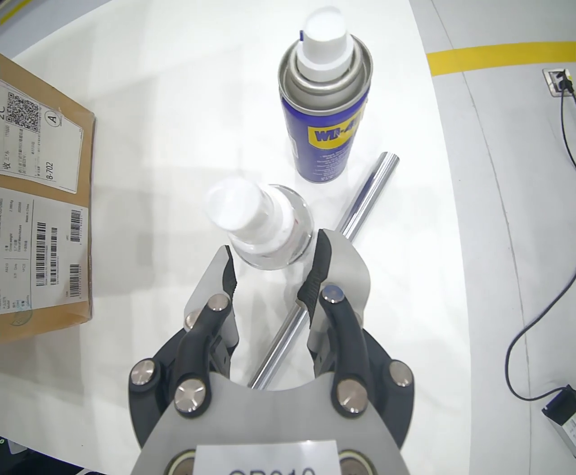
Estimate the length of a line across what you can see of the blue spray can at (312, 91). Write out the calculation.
True span ~ 4.4 cm
Edge pixels: (277, 83), (365, 105)
Span in pixels = sqrt((365 - 277)**2 + (105 - 83)**2) = 91 px
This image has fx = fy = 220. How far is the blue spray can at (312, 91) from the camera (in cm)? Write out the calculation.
Depth = focal length * true span / span in pixels = 220 * 4.4 / 91 = 10.6 cm
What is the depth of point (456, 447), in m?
0.159
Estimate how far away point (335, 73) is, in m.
0.088
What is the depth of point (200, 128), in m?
0.215
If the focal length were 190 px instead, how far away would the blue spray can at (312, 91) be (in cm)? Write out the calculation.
Depth = focal length * true span / span in pixels = 190 * 4.4 / 91 = 9.2 cm
